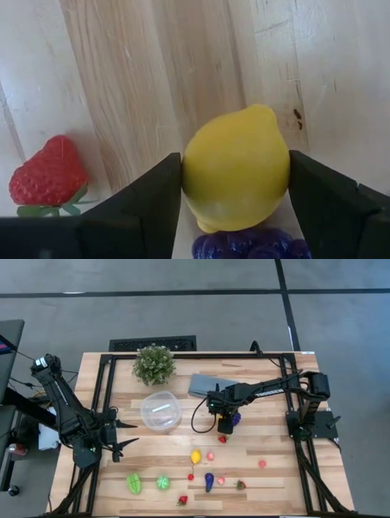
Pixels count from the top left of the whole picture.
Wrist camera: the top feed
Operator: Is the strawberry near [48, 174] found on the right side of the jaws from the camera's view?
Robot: no
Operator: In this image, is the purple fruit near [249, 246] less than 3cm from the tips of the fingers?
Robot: no
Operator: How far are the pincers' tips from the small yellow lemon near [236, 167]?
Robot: 1.9cm
